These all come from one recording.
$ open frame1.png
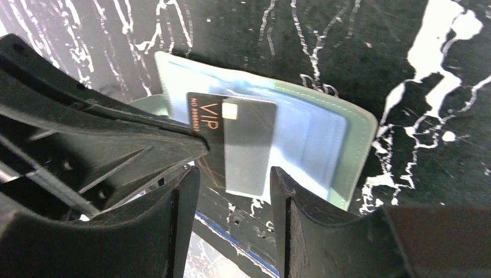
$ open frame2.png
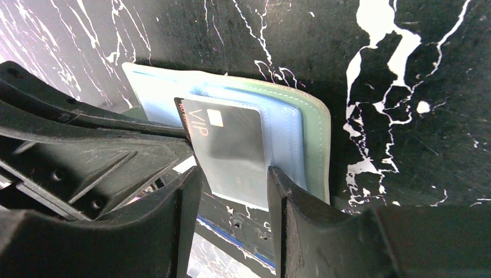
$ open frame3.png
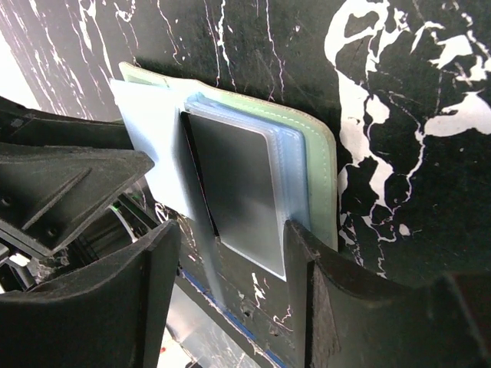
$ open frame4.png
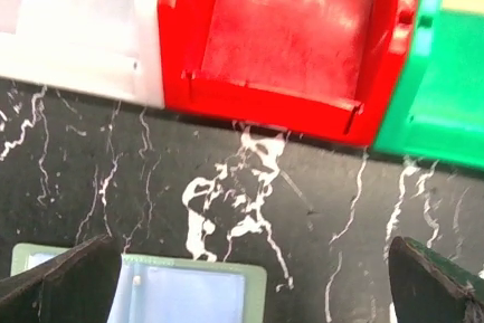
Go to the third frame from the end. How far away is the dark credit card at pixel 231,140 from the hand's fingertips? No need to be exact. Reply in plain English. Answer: The fingertips are 2 cm from the dark credit card at pixel 231,140.
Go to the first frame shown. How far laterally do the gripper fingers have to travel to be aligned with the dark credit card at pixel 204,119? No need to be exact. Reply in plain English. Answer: Around 2 cm to the left.
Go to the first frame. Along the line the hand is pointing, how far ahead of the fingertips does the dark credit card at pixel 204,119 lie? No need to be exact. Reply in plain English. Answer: Around 3 cm forward.
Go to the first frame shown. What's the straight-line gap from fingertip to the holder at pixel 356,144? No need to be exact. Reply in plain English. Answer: I'd put it at 7 cm.
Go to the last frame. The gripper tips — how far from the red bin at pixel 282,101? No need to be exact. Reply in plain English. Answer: I estimate 13 cm.
